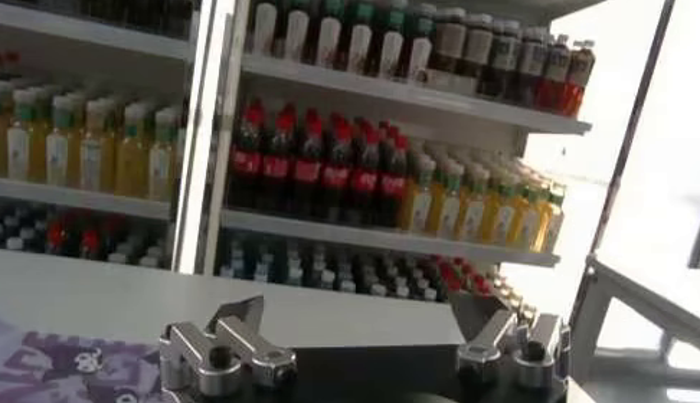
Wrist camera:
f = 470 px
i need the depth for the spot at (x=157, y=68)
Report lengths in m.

1.336

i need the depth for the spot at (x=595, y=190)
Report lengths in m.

1.831

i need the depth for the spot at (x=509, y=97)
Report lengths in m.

1.205

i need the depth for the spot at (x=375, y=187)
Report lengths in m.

1.172

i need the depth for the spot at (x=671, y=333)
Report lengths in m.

0.869

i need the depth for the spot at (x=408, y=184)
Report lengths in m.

1.179

